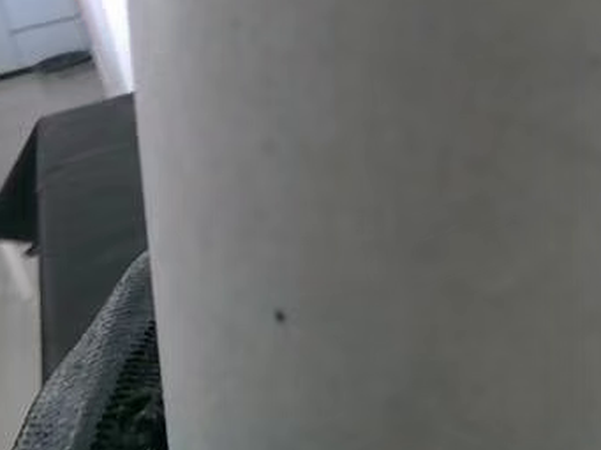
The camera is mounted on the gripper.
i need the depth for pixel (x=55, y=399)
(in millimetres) 68
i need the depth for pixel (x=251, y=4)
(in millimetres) 48
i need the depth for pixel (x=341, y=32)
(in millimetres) 46
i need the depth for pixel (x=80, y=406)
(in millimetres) 65
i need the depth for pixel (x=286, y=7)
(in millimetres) 47
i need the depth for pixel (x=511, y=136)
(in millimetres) 48
